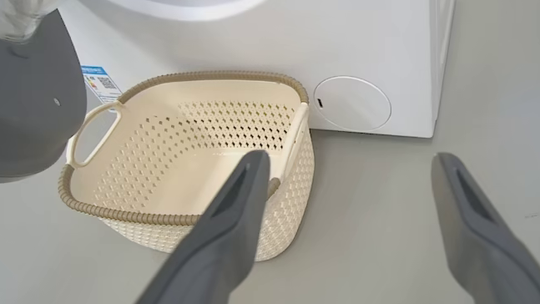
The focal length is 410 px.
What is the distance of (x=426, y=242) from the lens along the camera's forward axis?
449 millimetres

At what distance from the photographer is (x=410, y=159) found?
1.721 feet

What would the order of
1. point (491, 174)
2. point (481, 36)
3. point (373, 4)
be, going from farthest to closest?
point (481, 36) → point (491, 174) → point (373, 4)

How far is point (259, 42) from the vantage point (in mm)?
492

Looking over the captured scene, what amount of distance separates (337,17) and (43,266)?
1.671ft

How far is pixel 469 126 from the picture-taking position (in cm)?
53.0

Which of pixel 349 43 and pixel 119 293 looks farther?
pixel 119 293

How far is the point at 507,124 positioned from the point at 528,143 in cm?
4.0

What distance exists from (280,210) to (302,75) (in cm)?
17.3

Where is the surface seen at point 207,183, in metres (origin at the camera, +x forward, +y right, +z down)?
(0.622, -0.087, 0.044)

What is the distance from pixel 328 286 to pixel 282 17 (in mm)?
298

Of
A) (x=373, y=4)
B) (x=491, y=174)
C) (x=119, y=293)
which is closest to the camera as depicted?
(x=373, y=4)

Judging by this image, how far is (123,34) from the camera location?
573 mm

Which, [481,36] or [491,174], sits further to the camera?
[481,36]

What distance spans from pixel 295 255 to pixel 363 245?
0.08 metres

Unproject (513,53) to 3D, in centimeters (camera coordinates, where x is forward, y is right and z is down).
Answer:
(59.1, 38.9, -15.3)

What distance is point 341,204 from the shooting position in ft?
1.70

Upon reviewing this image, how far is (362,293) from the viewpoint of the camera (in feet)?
1.44

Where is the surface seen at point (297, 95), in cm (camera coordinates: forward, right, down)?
(50.5, 3.4, -6.9)

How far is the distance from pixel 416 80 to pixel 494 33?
12.27 inches

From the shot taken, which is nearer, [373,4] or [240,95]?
[373,4]

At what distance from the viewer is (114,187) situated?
1.873 feet

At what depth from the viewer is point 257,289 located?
1.586ft
